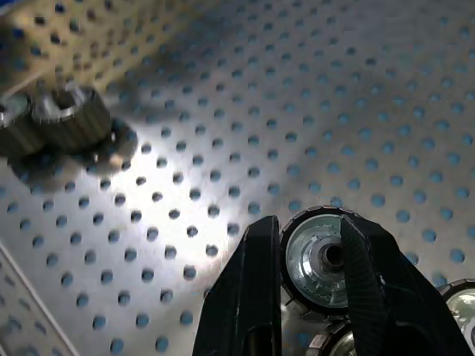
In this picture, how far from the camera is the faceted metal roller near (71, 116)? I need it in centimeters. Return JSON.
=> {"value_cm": 17.7}
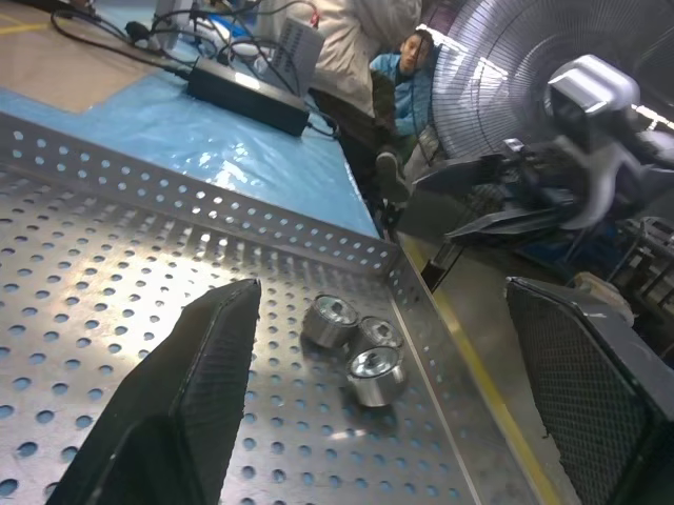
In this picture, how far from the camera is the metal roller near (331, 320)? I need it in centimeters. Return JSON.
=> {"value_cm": 28.8}
